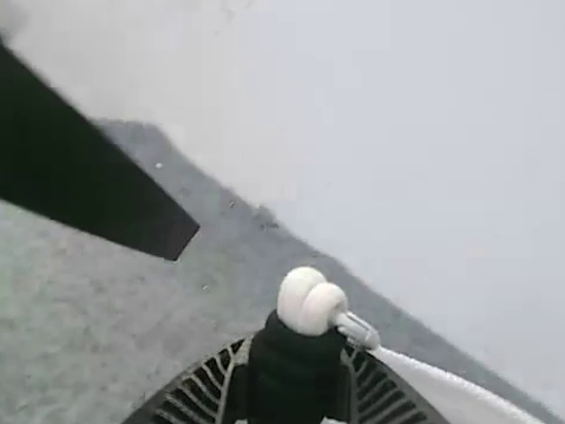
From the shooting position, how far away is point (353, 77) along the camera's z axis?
52.1 centimetres

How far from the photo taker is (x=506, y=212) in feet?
1.450

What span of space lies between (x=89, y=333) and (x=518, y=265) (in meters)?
0.350

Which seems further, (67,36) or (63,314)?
(67,36)

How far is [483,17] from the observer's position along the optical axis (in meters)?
0.430

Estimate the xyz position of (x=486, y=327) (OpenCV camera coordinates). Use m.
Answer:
(0.190, 0.108, 0.479)

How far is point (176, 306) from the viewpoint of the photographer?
1.443ft

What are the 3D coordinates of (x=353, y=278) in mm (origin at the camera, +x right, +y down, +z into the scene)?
(75, 70, 558)

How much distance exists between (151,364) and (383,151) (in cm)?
28.5

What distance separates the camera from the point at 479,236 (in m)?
0.464

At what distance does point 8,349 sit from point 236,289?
0.179 m

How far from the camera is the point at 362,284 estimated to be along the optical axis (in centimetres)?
55.4

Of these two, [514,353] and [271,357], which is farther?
[514,353]

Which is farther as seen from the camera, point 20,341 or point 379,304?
point 379,304

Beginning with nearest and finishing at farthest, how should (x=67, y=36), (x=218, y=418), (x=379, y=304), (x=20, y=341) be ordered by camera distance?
(x=218, y=418) < (x=20, y=341) < (x=379, y=304) < (x=67, y=36)

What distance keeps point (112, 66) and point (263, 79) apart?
10.42 inches

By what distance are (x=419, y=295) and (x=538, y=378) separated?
0.130 m

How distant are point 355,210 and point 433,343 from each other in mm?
154

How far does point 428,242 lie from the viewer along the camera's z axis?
1.639 feet

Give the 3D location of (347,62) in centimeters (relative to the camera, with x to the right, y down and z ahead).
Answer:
(6.3, -14.6, 52.2)

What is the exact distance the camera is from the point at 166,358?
15.41 inches

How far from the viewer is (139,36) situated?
0.708 metres

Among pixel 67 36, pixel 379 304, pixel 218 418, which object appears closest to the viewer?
pixel 218 418
